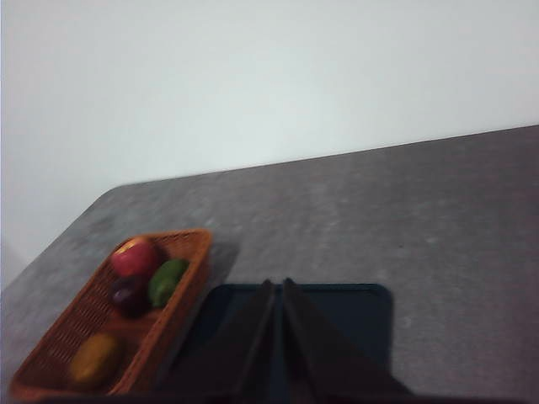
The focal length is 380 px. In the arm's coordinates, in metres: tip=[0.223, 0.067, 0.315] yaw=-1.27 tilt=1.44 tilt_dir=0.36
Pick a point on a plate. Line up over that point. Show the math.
Plate: pixel (346, 310)
Where the gripper would land: below the image
Error right in the image ≈ -0.015 m
Error up in the image ≈ 0.249 m
Image right, in the arm's axes = (cos(yaw), sin(yaw)) = (cos(-1.27), sin(-1.27)) = (0.296, -0.955)
Image up, in the arm's axes = (-sin(yaw), cos(yaw)) = (0.955, 0.296)
Move = error right × image right + error up × image up = -0.015 × (0.296, -0.955) + 0.249 × (0.955, 0.296) = (0.233, 0.088) m
Target = tip + move = (0.223, 0.067) + (0.233, 0.088) = (0.456, 0.155) m
Distance to move = √(0.233² + 0.088²) = 0.249 m
Lined up before moving (within 0.02 m)? 0.249 ≥ 0.02, so no
